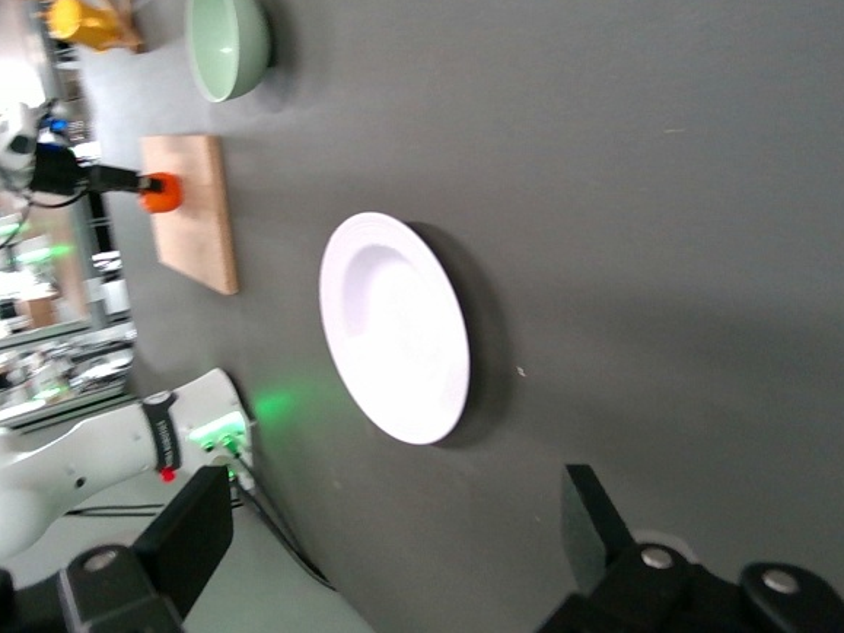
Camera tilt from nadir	52 deg
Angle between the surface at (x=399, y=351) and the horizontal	7 deg
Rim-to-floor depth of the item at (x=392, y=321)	0.9 inches
